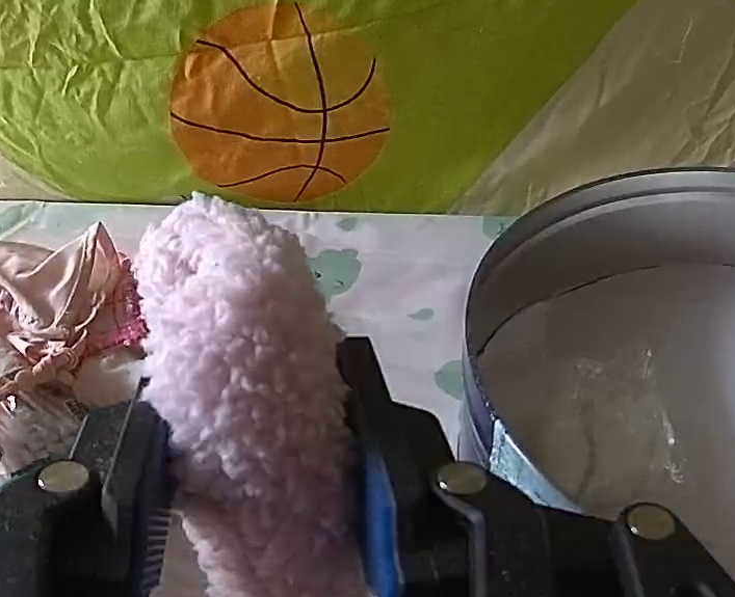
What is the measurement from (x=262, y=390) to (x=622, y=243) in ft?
0.930

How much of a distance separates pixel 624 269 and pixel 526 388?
0.115m

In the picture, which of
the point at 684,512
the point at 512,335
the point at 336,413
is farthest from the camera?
the point at 512,335

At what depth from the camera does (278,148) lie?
41.1 centimetres

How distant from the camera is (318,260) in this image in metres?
0.403

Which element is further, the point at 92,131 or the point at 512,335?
the point at 92,131

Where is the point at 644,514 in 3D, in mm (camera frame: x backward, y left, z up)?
(-79, -38, -30)

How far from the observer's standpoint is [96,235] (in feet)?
0.993

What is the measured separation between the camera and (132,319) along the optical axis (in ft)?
0.930

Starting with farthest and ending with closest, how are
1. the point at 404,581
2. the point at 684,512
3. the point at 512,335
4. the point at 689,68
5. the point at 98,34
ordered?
the point at 98,34 > the point at 689,68 > the point at 512,335 > the point at 684,512 > the point at 404,581

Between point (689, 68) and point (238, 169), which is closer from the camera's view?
point (689, 68)

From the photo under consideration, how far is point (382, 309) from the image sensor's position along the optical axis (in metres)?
0.350

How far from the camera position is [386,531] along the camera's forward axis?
3.19 inches

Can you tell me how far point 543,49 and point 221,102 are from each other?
20.3 centimetres

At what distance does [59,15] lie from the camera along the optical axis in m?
0.363

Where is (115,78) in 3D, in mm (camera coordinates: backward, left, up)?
(-388, 169, 147)

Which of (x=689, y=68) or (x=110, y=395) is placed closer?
(x=110, y=395)

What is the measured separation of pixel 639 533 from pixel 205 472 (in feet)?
0.205

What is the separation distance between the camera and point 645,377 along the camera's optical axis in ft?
0.807

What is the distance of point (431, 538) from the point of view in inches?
3.15

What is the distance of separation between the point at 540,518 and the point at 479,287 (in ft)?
0.559

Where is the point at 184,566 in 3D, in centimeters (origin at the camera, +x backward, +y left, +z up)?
(-21.2, 6.2, -10.0)

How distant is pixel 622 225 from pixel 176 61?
287mm
